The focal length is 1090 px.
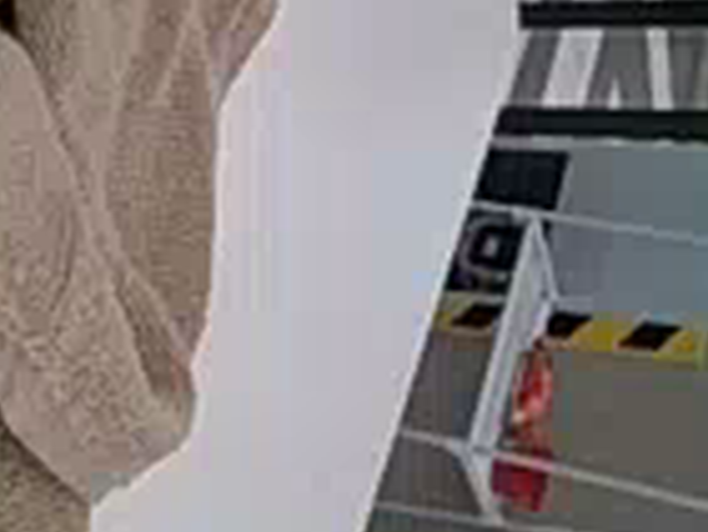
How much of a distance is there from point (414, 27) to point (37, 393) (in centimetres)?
40.1

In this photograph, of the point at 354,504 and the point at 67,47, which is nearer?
the point at 67,47

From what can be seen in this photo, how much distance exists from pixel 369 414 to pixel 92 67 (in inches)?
13.04

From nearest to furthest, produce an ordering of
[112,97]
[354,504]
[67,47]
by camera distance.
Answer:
[67,47] → [112,97] → [354,504]

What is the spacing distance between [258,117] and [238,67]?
0.166 ft

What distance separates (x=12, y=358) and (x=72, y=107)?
73 mm

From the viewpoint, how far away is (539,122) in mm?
2246

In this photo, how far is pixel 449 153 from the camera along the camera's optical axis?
668mm

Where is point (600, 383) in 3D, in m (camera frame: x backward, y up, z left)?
(-2.423, -0.248, -0.518)

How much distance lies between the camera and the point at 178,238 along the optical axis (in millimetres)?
350

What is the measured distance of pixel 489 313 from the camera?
2584 millimetres

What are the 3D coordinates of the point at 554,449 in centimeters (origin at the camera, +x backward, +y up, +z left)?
(-236.0, -37.8, -41.0)

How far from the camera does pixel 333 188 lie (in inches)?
20.39

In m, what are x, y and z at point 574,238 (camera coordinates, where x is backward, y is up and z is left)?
(-2.702, 0.071, -0.524)

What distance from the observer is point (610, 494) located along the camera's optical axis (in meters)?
2.258

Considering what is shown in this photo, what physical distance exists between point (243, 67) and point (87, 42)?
11.9cm

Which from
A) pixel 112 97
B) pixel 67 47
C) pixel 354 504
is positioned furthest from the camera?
pixel 354 504

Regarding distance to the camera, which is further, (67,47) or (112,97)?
(112,97)

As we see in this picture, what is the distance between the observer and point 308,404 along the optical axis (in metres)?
0.509

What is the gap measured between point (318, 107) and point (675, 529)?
6.188 ft

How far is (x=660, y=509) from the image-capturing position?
7.276 feet

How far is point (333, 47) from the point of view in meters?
0.505
